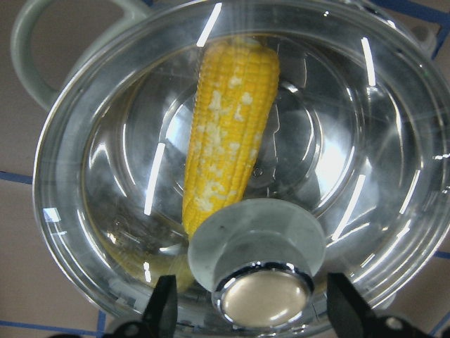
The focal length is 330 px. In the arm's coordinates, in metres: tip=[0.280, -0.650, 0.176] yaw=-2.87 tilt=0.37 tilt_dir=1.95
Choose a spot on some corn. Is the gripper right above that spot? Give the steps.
Corn: pixel (240, 70)
Where the gripper would land: (251, 289)
Gap right in the picture ≈ 0.001 m
Gap up in the picture ≈ 0.092 m
Picture right, in the arm's axes = (cos(yaw), sin(yaw)) = (cos(-2.87), sin(-2.87)) = (-0.963, -0.268)
Picture up, in the arm's axes = (-sin(yaw), cos(yaw)) = (0.268, -0.963)
Move = gap right × picture right + gap up × picture up = 0.001 × (-0.963, -0.268) + 0.092 × (0.268, -0.963) = (0.024, -0.089) m
New position = tip + move = (0.280, -0.650) + (0.024, -0.089) = (0.304, -0.739) m
Length of the move = √(0.024² + (-0.089)²) = 0.092 m
Lined up (within 0.02 m)? 0.092 ≥ 0.02, so no
